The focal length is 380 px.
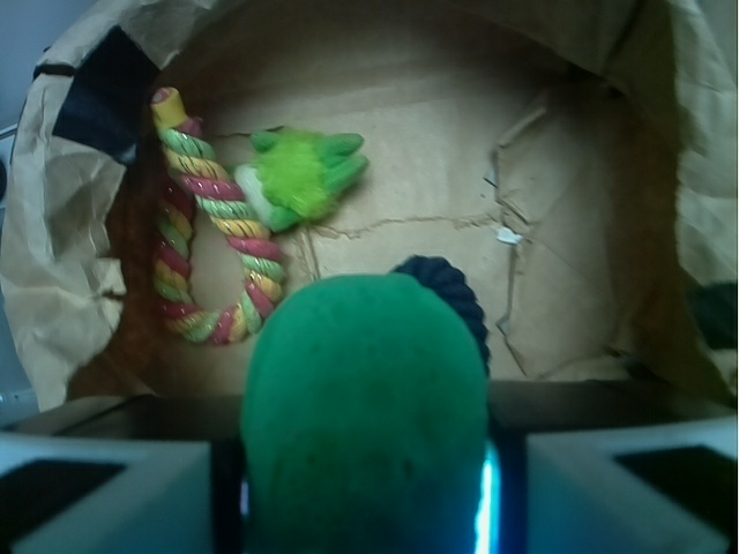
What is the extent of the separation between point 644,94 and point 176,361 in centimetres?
25.3

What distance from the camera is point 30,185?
112 millimetres

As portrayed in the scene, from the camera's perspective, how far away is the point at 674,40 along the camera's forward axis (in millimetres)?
99

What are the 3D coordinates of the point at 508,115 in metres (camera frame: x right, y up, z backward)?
(0.084, 0.089, -0.199)

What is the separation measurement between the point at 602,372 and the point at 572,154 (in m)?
0.116

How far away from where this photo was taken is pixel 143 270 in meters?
0.187

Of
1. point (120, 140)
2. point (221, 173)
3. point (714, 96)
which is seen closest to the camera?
point (714, 96)

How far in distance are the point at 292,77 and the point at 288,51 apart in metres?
0.013

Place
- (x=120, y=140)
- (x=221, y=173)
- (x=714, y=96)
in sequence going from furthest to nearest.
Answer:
(x=221, y=173)
(x=120, y=140)
(x=714, y=96)

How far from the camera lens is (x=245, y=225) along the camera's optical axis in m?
0.174

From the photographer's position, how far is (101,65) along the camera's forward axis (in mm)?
117

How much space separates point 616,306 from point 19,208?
0.867 ft

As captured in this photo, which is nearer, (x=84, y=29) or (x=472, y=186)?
(x=84, y=29)

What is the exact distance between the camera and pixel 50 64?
113 mm

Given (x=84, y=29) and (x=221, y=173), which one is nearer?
(x=84, y=29)

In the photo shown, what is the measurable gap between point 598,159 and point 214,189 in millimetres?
194

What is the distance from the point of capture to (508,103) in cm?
19.7

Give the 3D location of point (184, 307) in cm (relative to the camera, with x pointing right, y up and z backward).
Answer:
(-8.9, -1.3, -20.1)

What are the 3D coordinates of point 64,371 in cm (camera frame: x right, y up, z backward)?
(-8.6, -2.7, -10.9)

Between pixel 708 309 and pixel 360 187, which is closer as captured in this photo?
pixel 708 309

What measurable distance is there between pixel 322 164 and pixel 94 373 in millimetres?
124

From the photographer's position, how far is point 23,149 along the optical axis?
0.112 metres

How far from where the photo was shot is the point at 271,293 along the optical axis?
19.0 cm
